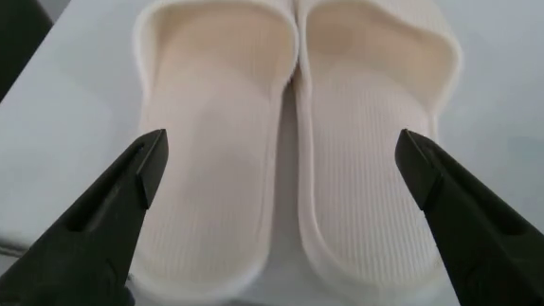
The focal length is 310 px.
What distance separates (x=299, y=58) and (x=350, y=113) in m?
0.058

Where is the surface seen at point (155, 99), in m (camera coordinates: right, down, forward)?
(-0.090, -0.042, 0.237)

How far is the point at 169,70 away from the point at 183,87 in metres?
0.020

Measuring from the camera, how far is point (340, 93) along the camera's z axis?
243 millimetres

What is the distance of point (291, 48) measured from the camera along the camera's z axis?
0.800ft

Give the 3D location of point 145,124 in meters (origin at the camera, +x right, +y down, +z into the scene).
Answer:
(-0.094, -0.021, 0.227)

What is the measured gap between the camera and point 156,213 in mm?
201

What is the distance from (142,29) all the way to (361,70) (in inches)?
6.93

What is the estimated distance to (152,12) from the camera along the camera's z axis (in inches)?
9.19

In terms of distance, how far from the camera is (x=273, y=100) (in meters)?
0.233

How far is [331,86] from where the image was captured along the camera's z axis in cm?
24.5

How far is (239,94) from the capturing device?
24.0 cm

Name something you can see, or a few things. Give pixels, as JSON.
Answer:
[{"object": "cream slippers", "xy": [350, 146]}]

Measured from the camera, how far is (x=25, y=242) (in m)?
0.201

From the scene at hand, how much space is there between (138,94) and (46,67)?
10.1 cm
